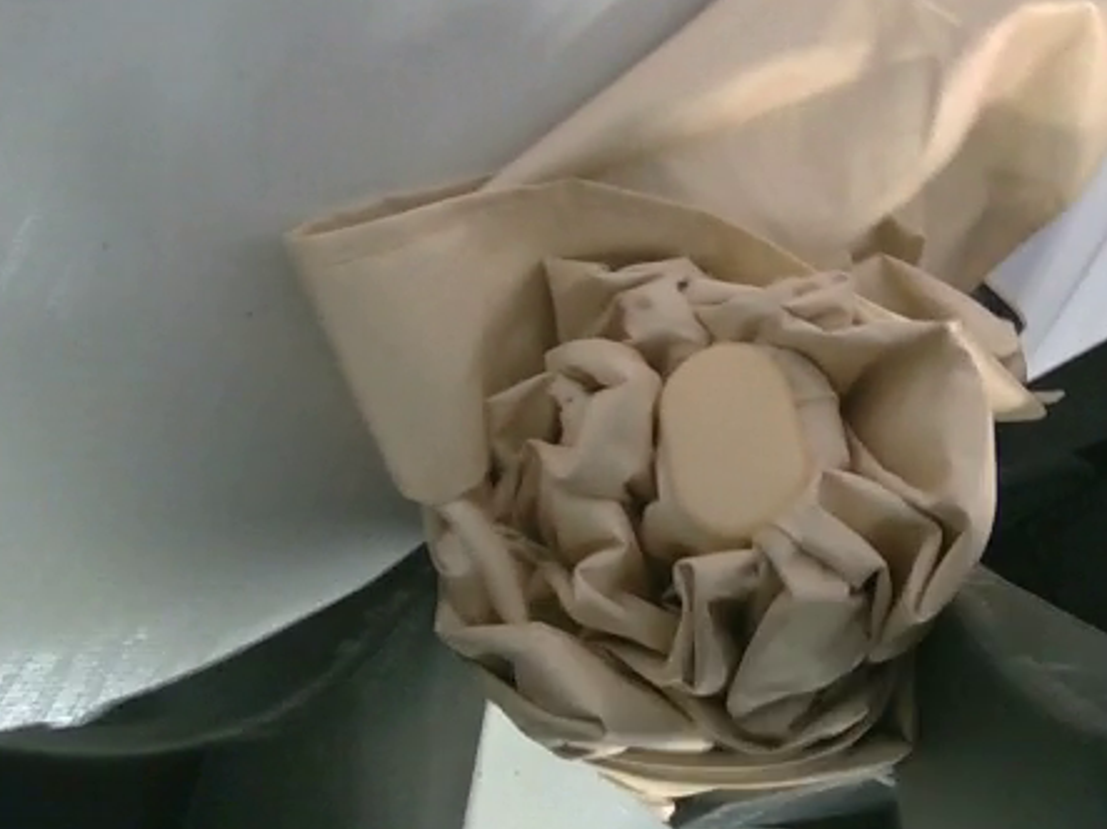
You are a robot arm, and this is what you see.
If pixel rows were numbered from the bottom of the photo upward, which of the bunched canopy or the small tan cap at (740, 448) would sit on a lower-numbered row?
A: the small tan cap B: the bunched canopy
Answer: B: the bunched canopy
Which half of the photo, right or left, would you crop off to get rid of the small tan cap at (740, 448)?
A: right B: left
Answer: A: right
